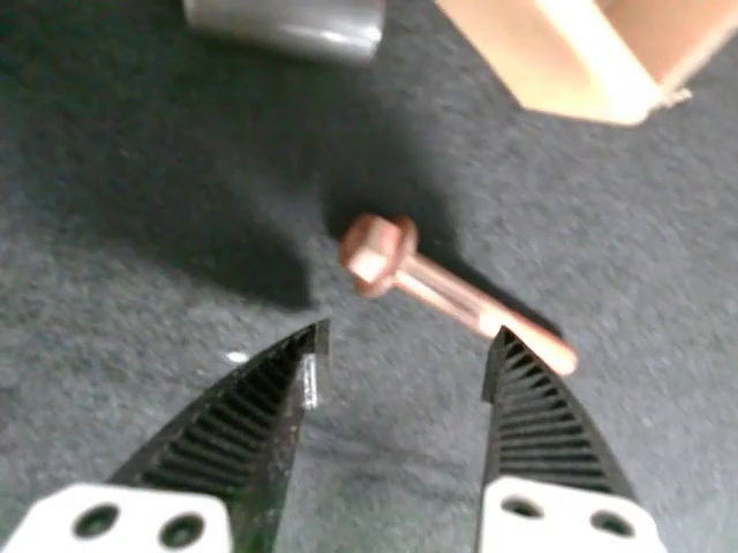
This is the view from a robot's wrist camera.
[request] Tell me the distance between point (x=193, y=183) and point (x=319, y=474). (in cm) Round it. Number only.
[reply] 8
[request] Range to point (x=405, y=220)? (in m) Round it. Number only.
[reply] 0.12
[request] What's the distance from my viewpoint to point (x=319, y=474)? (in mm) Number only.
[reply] 142
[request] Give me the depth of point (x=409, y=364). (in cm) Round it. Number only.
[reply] 13
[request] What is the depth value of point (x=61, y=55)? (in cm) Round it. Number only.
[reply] 10
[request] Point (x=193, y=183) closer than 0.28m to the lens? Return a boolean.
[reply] true
